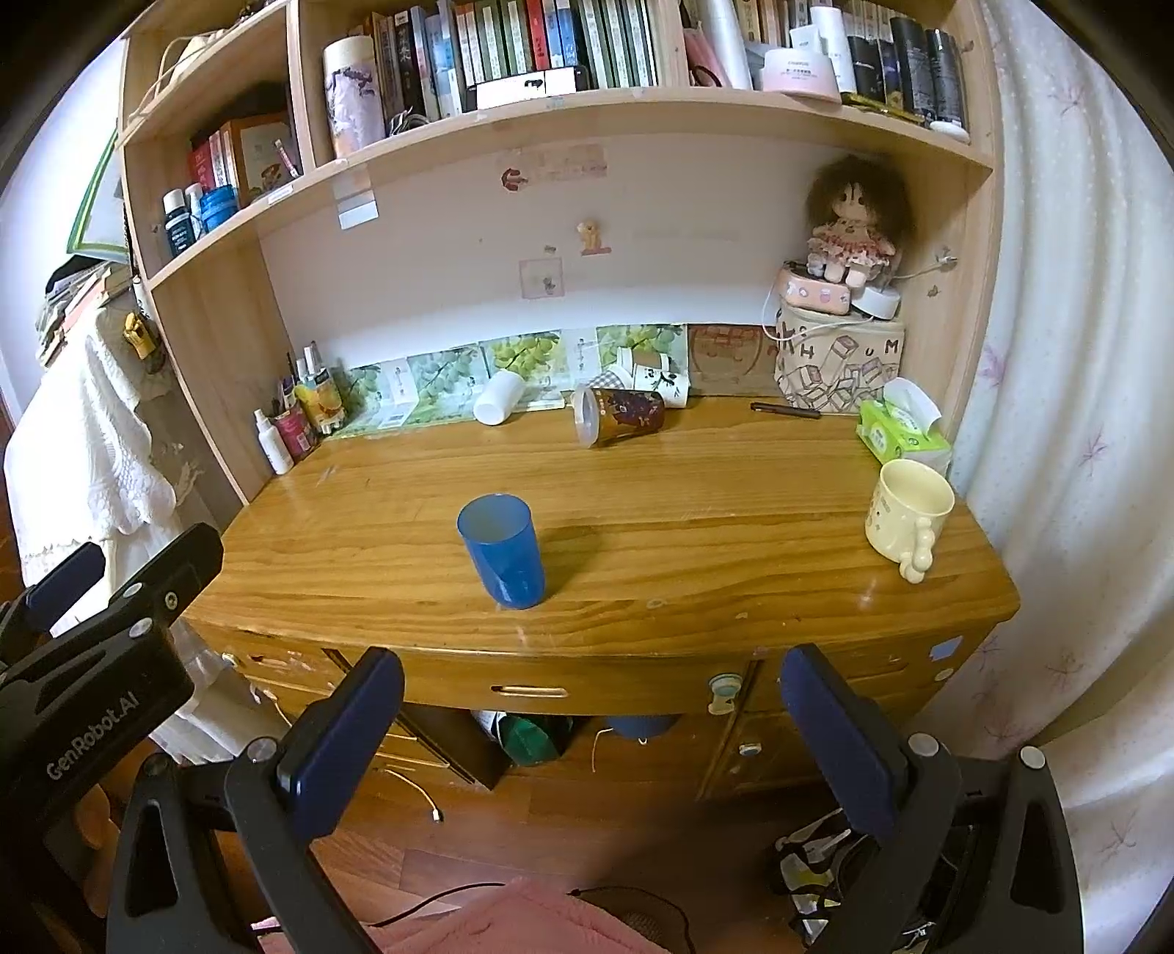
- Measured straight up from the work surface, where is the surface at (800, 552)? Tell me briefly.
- Relative to the work surface, the height of the surface at (800, 552) is 0.000 m.
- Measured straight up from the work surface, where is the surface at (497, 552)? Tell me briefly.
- The surface at (497, 552) is 0.089 m above the work surface.
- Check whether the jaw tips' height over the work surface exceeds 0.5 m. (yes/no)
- No
